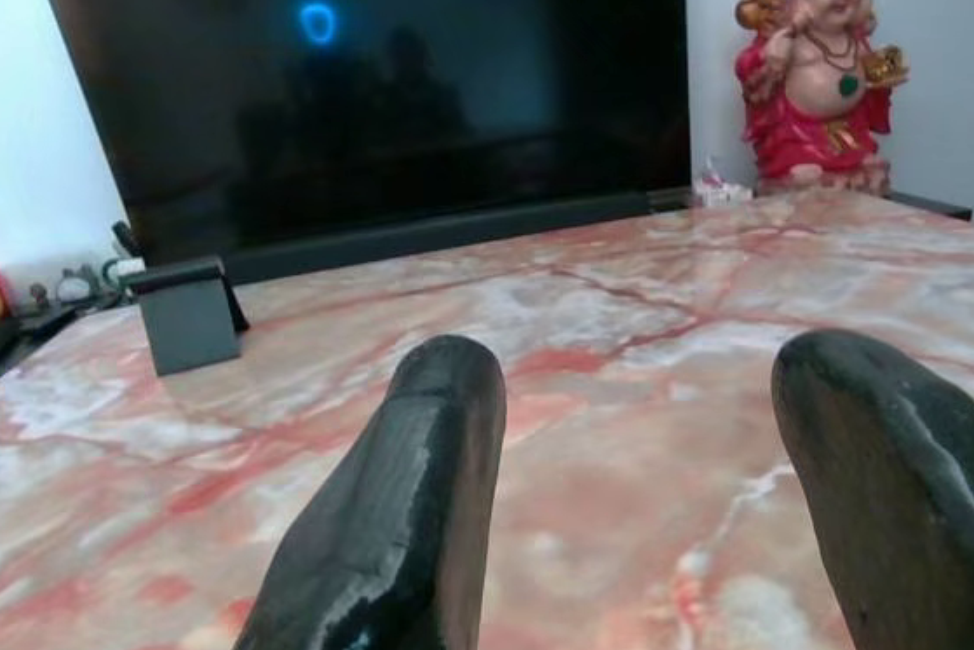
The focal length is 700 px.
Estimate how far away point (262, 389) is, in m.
0.505
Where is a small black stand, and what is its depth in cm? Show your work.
Location: (189, 302)
Edges: (174, 263), (208, 364)
Size in the image = sqrt((208 - 174)^2 + (364 - 263)^2) = 107 px
Physical size: about 8.6 cm
Distance from the camera = focal length * physical size / size in the image = 700 * 8.6 / 107 = 56.3 cm
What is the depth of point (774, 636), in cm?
23.8
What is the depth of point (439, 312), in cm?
60.0
